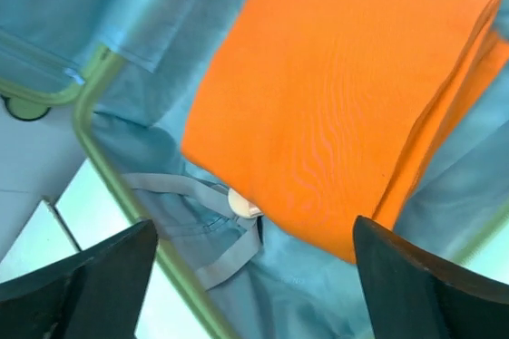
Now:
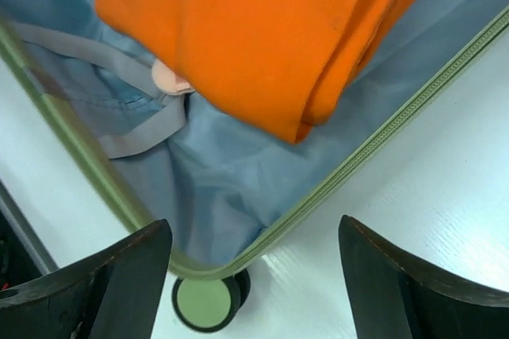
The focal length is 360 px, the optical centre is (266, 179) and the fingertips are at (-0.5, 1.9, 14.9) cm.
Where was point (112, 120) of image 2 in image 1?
[201, 248]
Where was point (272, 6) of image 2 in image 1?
[328, 153]
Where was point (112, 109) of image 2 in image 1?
[199, 235]
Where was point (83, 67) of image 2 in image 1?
[173, 199]
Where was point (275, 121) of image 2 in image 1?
[338, 247]
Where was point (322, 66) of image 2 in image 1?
[375, 205]
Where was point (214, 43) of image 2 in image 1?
[282, 182]
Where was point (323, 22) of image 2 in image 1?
[373, 168]
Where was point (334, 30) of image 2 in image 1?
[382, 176]
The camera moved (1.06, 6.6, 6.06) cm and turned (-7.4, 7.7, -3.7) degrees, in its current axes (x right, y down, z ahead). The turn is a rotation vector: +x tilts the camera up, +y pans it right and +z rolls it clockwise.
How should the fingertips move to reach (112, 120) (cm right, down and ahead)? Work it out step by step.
Match in image 1: (201, 248)
Lens distortion: small
Without the rotation = (201, 248) rotated by (7.4, -7.7, 3.7) degrees = (148, 196)
Parallax in y = 196 - 120 = 76 px
Pixels from centre = 196 - 179 = 17 px
Depth = (focal length × move down - pixels from centre × move ahead) / parallax = (360 × 6.6 - 17 × 6.06) / 76 = (2376 - 103.02) / 76 = 2272.98 / 76 = 29.9 cm
Right of the camera ≈ -13.0 cm
Down from the camera ≈ -5.0 cm
From the fingertips = (right, down, depth) - fingertips = (-13.0, -5.0, 29.9) - (-0.5, 1.9, 14.9) = (-12.5, -6.9, 15.0) cm
Is that point where the fingertips would close? no
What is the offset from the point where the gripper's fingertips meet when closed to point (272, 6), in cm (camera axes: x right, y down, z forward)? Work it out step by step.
Match in image 1: (328, 153)
Lens distortion: small
Without the rotation = (328, 153) rotated by (7.4, -7.7, 3.7) degrees = (283, 109)
Parallax in y = 109 - 6 = 103 px
Pixels from centre = 109 - 179 = -70 px
Depth = (focal length × move down - pixels from centre × move ahead) / parallax = (360 × 6.6 - (-70) × 6.06) / 103 = (2376 - (-424.2)) / 103 = 2800.2 / 103 = 27.2 cm
Right of the camera = (x - centre x) × depth / focal length = (272 - 266) × 27.2 / 360 = 0.5 cm
Down from the camera = (y - centre y) × depth / focal length = (6 - 179) × 27.2 / 360 = -13.1 cm
From the fingertips = (right, down, depth) - fingertips = (0.5, -13.1, 27.2) - (-0.5, 1.9, 14.9) = (1.0, -15.0, 12.3) cm
Is that point where the fingertips would close? no
